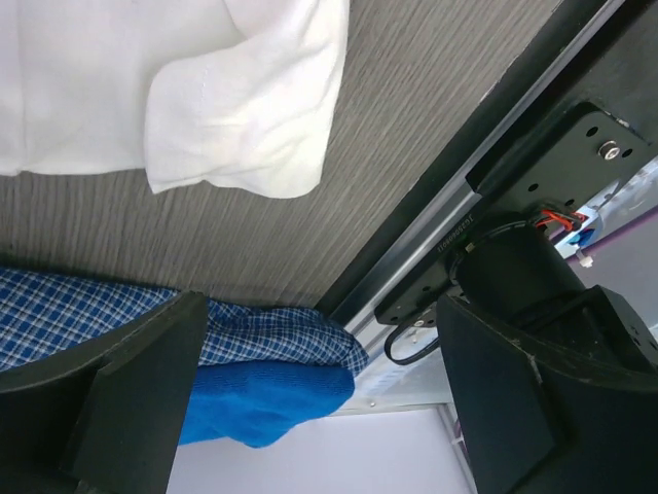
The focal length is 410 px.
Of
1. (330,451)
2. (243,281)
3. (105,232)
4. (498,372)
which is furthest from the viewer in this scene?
(330,451)

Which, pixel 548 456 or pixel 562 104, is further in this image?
pixel 562 104

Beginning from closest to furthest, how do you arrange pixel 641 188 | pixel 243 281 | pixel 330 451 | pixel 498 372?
pixel 498 372 → pixel 243 281 → pixel 641 188 → pixel 330 451

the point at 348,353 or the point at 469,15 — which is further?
the point at 348,353

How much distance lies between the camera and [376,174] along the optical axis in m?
0.210

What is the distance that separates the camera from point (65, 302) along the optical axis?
19.2cm

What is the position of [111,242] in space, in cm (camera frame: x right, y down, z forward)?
(-11.0, -0.3, 20.1)

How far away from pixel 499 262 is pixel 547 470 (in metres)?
0.173

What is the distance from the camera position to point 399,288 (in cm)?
30.5

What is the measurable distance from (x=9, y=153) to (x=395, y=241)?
0.724 ft

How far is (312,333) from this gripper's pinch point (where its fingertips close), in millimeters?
123

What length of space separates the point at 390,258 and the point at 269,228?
107mm

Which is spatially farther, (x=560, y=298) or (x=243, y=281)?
(x=243, y=281)

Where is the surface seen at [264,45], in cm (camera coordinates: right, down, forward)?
(-2.1, -6.4, 12.7)

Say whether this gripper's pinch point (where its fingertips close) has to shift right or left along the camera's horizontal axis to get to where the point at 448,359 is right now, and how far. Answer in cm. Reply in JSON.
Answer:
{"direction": "right", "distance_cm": 4.3}

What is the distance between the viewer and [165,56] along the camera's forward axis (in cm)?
13.8

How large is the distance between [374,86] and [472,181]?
101 millimetres

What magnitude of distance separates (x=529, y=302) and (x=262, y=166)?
6.45 inches

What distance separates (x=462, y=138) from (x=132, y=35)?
168 mm

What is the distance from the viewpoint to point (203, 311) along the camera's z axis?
14.6cm

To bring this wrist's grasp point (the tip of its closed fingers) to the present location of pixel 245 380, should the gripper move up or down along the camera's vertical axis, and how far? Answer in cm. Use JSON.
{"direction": "down", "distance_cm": 5.8}

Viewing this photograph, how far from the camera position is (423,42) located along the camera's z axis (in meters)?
0.161

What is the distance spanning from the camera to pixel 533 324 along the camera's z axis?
0.209 m

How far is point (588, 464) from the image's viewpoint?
66 mm

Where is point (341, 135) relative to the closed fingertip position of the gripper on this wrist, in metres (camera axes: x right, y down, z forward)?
(0.009, -0.071, 0.037)

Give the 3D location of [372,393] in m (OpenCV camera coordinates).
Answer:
(0.049, 0.164, 0.458)

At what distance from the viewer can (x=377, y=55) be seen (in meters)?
0.161
